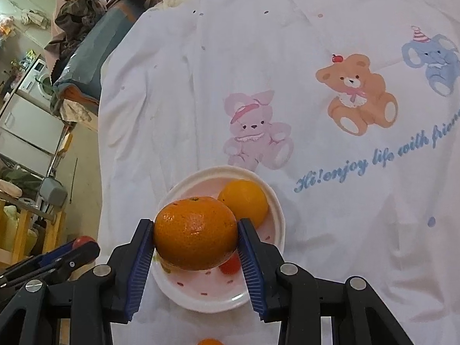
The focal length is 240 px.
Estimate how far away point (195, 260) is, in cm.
10.3
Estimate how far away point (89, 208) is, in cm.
147.4
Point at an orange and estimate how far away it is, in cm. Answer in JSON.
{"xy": [195, 231], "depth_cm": 10.5}
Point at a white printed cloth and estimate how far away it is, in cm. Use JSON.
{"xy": [354, 77], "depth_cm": 26.8}
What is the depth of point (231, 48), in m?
0.45
